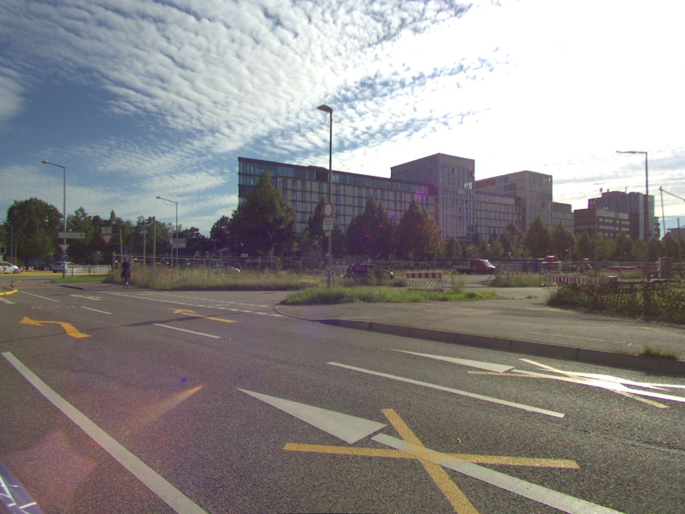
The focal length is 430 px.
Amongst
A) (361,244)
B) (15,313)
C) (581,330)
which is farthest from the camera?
(361,244)

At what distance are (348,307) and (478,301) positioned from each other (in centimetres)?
656

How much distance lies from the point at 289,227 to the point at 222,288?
36.8m

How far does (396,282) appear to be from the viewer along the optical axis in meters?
34.9

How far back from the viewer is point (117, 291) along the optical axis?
2415cm

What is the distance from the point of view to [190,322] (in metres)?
10.5

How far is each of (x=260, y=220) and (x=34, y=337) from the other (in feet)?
171

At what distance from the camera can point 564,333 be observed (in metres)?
7.84

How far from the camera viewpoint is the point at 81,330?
9108 mm

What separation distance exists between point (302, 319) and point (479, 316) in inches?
175

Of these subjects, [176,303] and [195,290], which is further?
[195,290]

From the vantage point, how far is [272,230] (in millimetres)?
58392

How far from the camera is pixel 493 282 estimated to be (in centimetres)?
3746

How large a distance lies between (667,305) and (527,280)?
2640 cm

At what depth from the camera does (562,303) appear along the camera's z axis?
15.3 metres

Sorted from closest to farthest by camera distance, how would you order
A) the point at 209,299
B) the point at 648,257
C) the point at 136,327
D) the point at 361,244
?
the point at 136,327 < the point at 209,299 < the point at 648,257 < the point at 361,244

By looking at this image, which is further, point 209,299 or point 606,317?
point 209,299

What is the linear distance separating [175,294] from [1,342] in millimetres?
15635

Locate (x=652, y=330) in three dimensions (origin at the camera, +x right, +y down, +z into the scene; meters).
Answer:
(5.96, 1.37, 8.38)

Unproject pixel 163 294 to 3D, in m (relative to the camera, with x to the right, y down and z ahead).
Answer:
(-9.62, 1.98, 22.73)

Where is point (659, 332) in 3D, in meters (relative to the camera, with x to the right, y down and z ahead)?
(5.91, 1.37, 8.13)

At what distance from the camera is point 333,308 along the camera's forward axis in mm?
13746

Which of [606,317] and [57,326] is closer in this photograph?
[57,326]
